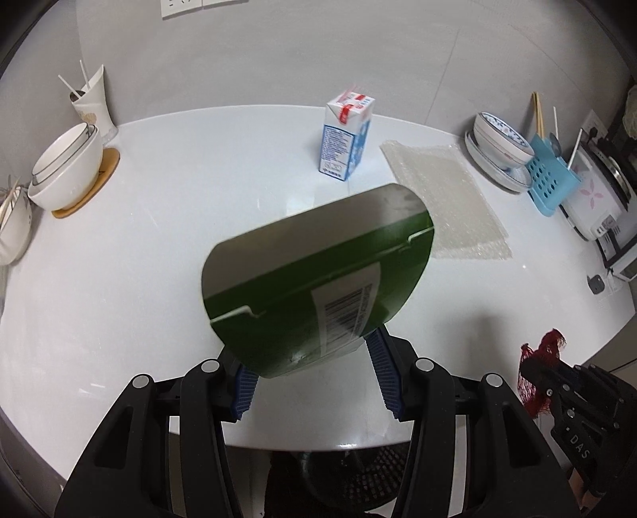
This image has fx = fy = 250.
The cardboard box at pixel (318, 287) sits 5 cm from the camera.
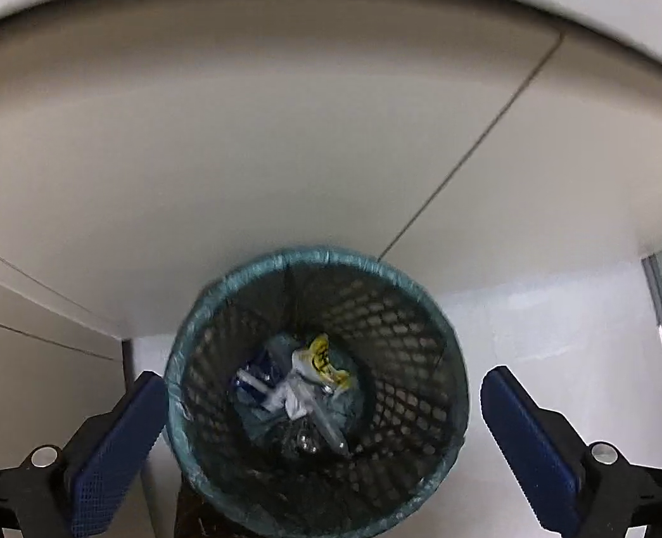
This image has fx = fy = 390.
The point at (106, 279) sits 36 cm from the camera.
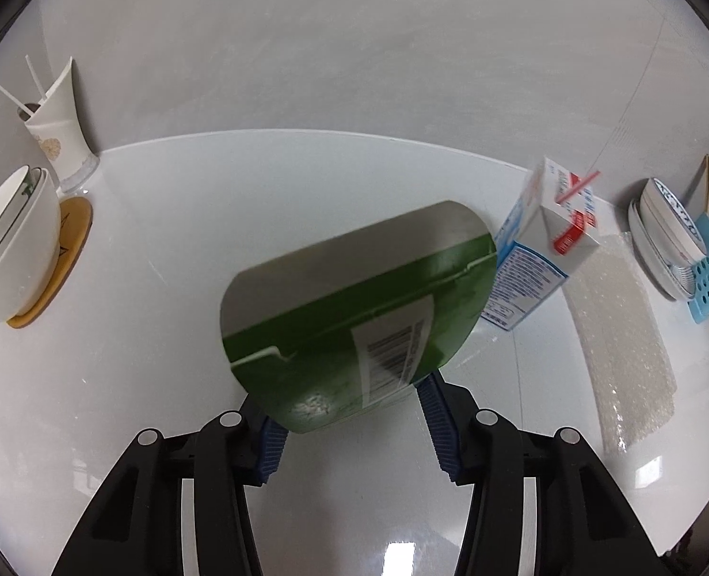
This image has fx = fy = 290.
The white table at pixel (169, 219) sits 23 cm from the camera.
